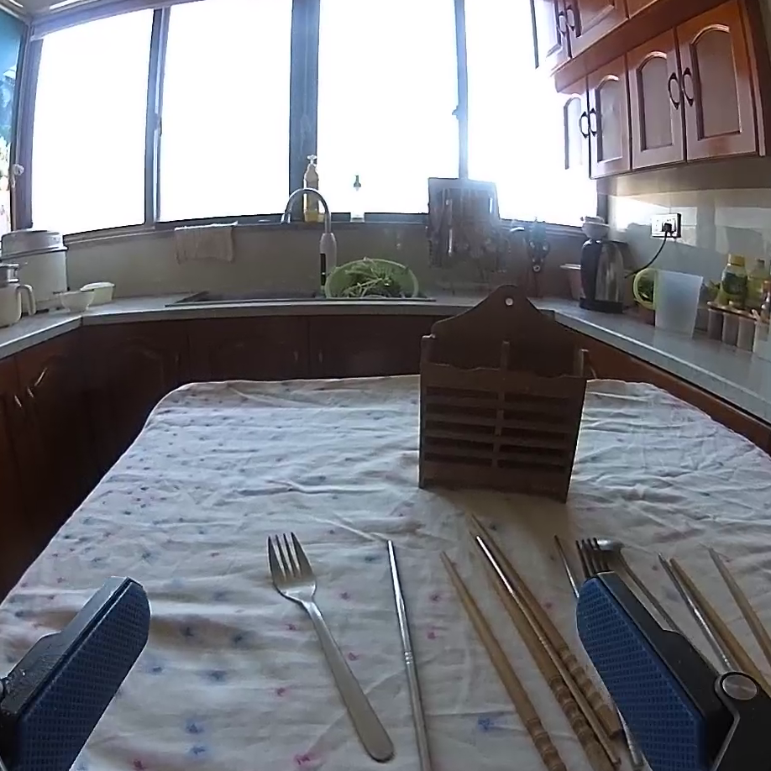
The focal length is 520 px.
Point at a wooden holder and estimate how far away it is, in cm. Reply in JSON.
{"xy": [503, 372], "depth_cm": 42.9}
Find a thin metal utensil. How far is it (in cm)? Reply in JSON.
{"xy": [410, 663], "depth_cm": 26.9}
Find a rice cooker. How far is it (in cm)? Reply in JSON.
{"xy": [37, 250], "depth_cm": 149.7}
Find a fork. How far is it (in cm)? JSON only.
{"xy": [293, 576], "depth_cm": 34.5}
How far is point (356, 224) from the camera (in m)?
1.86
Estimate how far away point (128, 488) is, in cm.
46.2
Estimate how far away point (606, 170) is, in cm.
147.2
